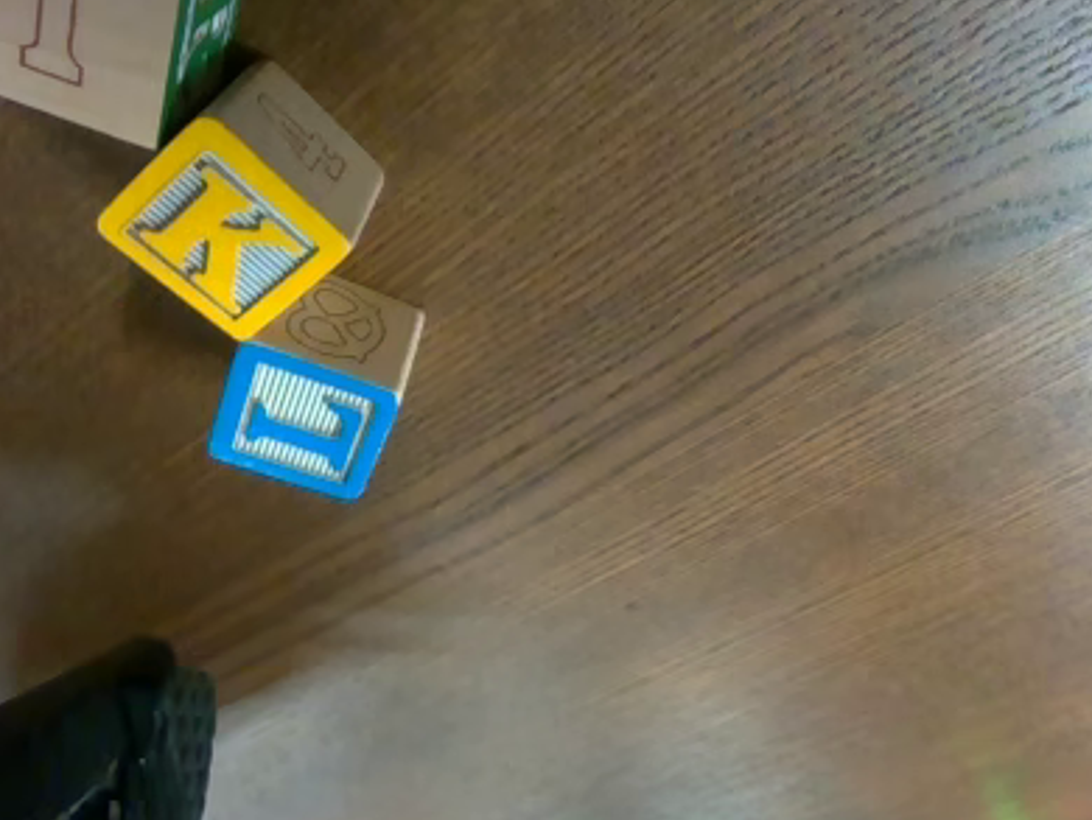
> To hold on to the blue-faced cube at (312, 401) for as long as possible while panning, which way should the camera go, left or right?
Left.
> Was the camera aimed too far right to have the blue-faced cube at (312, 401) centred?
Yes.
